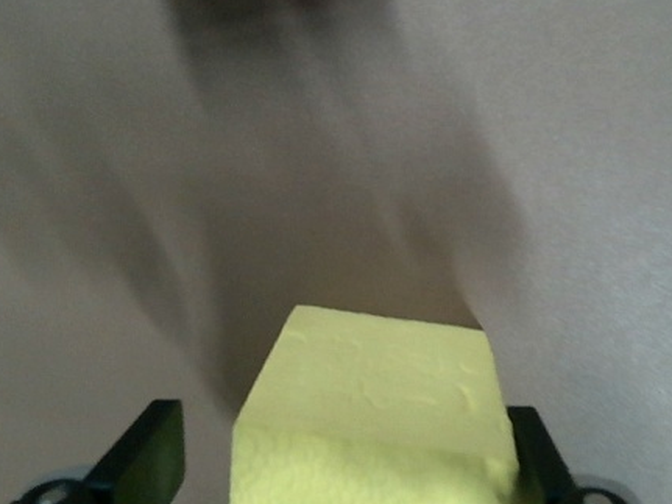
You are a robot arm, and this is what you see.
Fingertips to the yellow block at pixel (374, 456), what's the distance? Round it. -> The yellow block at pixel (374, 456) is 2in away.
